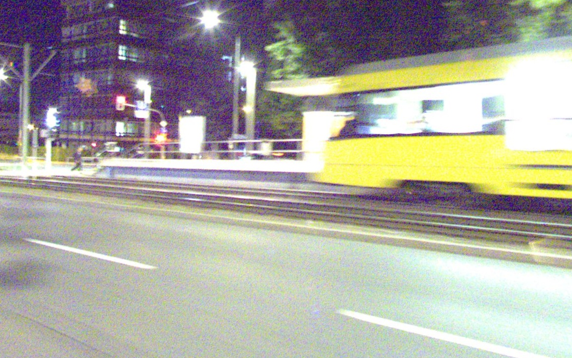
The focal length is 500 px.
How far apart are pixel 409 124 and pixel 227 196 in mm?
6523

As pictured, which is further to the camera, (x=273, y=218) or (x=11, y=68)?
(x=11, y=68)

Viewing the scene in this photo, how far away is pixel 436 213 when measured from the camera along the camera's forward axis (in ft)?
39.2

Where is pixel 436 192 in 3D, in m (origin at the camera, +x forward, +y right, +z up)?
(12.59, 3.70, -0.32)

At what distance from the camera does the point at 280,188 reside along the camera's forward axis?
19686mm

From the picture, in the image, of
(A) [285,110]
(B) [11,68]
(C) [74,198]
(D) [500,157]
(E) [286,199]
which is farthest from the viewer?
(A) [285,110]

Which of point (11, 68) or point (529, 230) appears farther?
point (11, 68)

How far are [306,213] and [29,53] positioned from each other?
2207 centimetres

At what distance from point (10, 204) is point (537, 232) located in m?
12.4

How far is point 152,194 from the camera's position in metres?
16.9

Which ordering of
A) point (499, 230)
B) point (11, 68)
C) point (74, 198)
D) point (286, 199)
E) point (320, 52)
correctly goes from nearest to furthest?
1. point (499, 230)
2. point (74, 198)
3. point (286, 199)
4. point (11, 68)
5. point (320, 52)

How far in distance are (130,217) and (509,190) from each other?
327 inches

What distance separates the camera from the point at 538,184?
35.2 ft

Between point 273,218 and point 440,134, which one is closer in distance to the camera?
point 273,218

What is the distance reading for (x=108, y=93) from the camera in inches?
2888

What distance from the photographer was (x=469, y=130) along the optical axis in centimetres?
1172

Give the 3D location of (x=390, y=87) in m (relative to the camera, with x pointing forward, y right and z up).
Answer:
(12.83, 2.67, 2.28)

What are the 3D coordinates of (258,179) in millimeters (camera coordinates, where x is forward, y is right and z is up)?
(20391, -1126, -7)

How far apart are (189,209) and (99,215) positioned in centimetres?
233

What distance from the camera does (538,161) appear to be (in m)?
10.7

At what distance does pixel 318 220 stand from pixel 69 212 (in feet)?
18.6

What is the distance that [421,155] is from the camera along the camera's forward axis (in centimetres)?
1230

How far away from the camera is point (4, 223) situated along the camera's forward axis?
9.74 m
